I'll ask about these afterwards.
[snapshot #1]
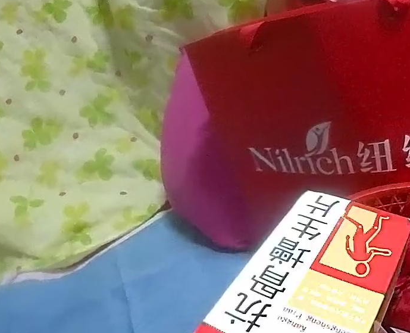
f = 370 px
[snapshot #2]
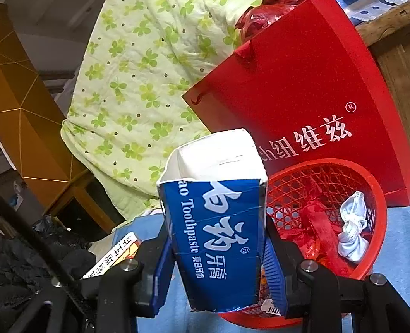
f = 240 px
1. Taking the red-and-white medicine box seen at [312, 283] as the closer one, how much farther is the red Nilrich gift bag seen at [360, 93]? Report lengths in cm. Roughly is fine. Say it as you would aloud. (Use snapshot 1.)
twenty centimetres
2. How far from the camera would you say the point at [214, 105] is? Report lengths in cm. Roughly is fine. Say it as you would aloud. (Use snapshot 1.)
forty-three centimetres
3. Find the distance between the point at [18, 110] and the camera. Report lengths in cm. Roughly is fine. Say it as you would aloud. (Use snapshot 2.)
one hundred eleven centimetres
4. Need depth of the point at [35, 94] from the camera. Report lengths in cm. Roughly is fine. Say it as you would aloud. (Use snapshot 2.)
one hundred thirty centimetres
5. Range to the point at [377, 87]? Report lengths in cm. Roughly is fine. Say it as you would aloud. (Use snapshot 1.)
thirty centimetres
